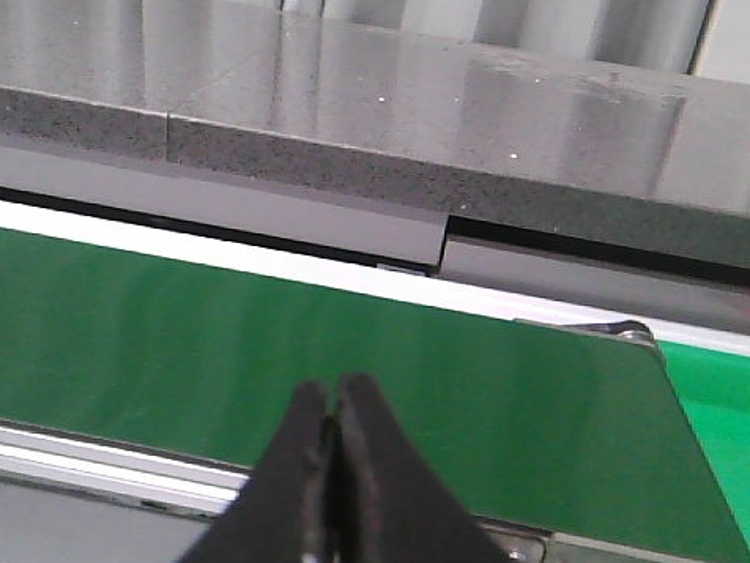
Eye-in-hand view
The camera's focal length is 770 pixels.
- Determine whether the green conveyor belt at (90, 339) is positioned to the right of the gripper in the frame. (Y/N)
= N
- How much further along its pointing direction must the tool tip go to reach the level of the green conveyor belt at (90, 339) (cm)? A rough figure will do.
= 21
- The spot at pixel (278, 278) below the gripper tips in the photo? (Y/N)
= N
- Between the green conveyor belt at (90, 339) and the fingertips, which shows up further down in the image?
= the fingertips
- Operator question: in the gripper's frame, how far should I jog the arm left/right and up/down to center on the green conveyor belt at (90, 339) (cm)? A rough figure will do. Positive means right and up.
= (-11, -10)
